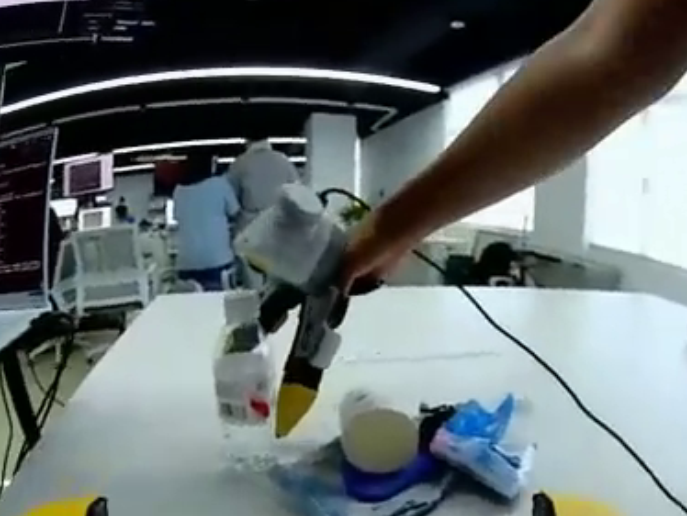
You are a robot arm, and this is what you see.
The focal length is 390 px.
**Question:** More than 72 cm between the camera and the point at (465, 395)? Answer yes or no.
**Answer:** no

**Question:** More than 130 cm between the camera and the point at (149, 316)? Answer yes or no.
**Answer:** no

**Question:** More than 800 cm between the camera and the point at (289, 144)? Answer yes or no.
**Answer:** no

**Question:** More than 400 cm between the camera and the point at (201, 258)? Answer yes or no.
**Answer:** no

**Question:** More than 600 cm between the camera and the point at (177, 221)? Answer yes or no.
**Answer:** no

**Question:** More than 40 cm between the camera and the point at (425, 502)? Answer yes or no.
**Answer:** no

